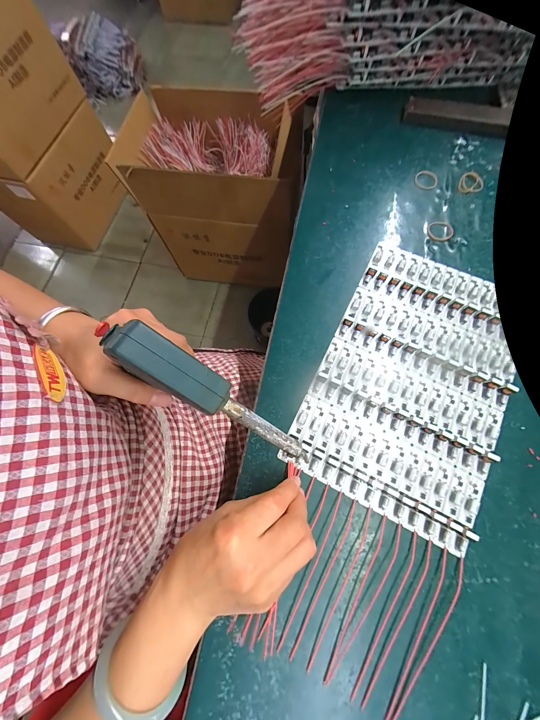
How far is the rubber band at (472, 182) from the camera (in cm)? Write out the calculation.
Endpoints: (457, 184), (483, 184)
Real size ≈ 3.6 cm
Apparent size = 483 - 457 = 26 px
Focal length ≈ 250 px
Distance from the camera = focal length * real size / apparent size = 250 * 3.6 / 26 = 34.6 cm
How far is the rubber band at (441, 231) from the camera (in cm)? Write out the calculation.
Endpoints: (426, 231), (453, 231)
Real size ≈ 3.7 cm
Apparent size = 453 - 426 = 27 px
Distance from the camera = focal length * real size / apparent size = 250 * 3.7 / 27 = 34.3 cm
